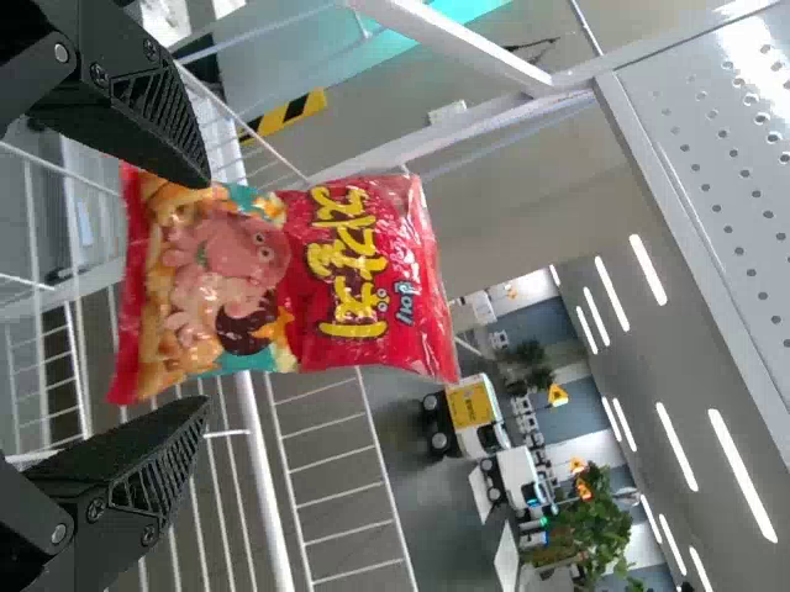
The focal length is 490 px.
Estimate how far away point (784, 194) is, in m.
0.315
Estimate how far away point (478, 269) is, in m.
1.842
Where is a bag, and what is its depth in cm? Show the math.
Position in the image: (284, 279)
Edges: (124, 284), (445, 295)
Apparent size = sqrt((445 - 124)^2 + (295 - 284)^2) = 321 px
True size ≈ 22.0 cm
Distance from the camera = focal length * true size / apparent size = 490 * 22.0 / 321 = 33.6 cm
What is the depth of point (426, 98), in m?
1.575
